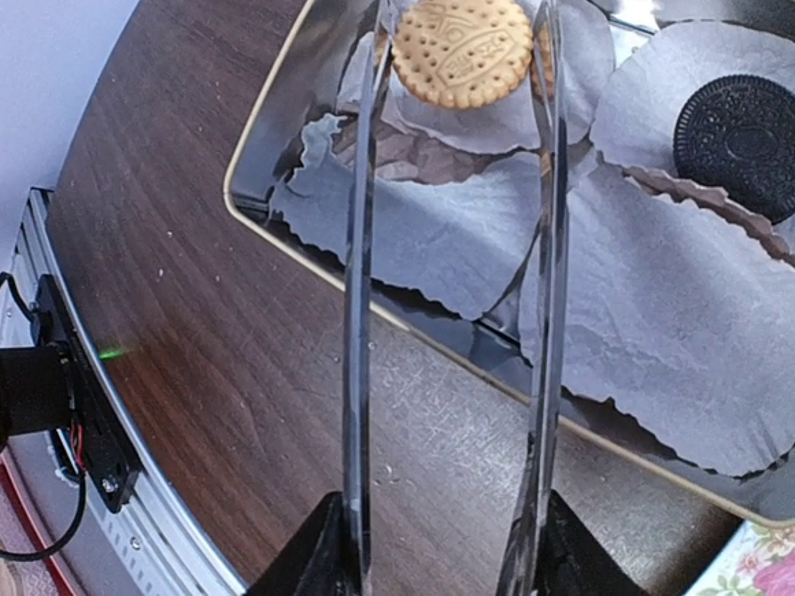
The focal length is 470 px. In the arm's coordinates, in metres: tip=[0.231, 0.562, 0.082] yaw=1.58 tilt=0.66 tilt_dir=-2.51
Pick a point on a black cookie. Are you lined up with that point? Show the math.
Black cookie: at (746, 136)
Spot straight below the gripper: (517, 443)
Gap right in the image ≈ 0.077 m
Gap up in the image ≈ 0.091 m
Image right, in the arm's axes = (cos(yaw), sin(yaw)) = (cos(1.58), sin(1.58)) = (-0.009, 1.000)
Image up, in the arm's axes = (-sin(yaw), cos(yaw)) = (-1.000, -0.009)
Move = gap right × image right + gap up × image up = 0.077 × (-0.009, 1.000) + 0.091 × (-1.000, -0.009) = (-0.092, 0.076) m
Target = tip + move = (0.231, 0.562) + (-0.092, 0.076) = (0.139, 0.638) m
Length of the move = √((-0.092)² + 0.076²) = 0.119 m
Lined up (within 0.02 m)? 0.119 ≥ 0.02, so no
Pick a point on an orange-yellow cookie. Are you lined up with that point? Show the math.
Orange-yellow cookie: at (462, 41)
Spot straight below the gripper: (517, 443)
Gap right in the image ≈ -0.006 m
Gap up in the image ≈ 0.133 m
Image right, in the arm's axes = (cos(yaw), sin(yaw)) = (cos(1.58), sin(1.58)) = (-0.009, 1.000)
Image up, in the arm's axes = (-sin(yaw), cos(yaw)) = (-1.000, -0.009)
Move = gap right × image right + gap up × image up = -0.006 × (-0.009, 1.000) + 0.133 × (-1.000, -0.009) = (-0.133, -0.007) m
Target = tip + move = (0.231, 0.562) + (-0.133, -0.007) = (0.098, 0.555) m
Length of the move = √((-0.133)² + (-0.007)²) = 0.133 m
Lined up (within 0.02 m)? 0.133 ≥ 0.02, so no
